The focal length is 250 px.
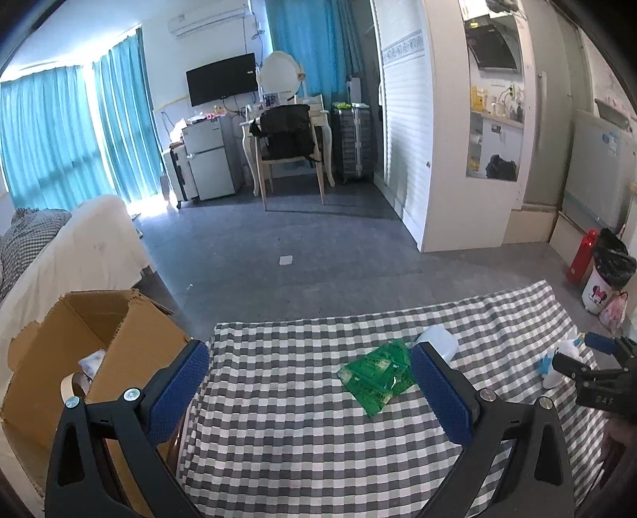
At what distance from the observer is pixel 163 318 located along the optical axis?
0.258 metres

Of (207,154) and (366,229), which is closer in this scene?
(366,229)

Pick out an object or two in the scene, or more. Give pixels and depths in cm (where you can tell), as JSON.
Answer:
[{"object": "cream cover", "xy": [80, 247]}, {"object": "case", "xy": [438, 339], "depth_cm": 24.6}, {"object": "packet", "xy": [378, 373], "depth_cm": 23.5}, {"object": "plush", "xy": [551, 380]}, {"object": "tape roll", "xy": [72, 389]}, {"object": "open cardboard box", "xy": [80, 351]}]

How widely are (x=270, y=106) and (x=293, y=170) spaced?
2.406ft

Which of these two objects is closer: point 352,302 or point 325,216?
point 352,302

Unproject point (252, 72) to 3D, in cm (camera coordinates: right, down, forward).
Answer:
(-52.3, -189.6, 170.5)

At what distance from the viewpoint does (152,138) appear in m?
2.127

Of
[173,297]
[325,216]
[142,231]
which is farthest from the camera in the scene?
[142,231]

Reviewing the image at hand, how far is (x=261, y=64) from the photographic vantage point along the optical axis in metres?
1.657

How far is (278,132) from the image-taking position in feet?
4.489

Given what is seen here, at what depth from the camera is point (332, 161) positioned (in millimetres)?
2085

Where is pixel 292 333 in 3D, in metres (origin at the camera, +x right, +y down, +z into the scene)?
(-0.018, 0.075, 0.295)

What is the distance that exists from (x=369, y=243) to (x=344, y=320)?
109.7 cm

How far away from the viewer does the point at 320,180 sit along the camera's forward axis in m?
1.681

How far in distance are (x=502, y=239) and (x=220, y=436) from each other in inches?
64.51

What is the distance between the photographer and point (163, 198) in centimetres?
252.8

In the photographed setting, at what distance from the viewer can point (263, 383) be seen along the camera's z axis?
253 millimetres

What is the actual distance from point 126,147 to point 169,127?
0.773 meters
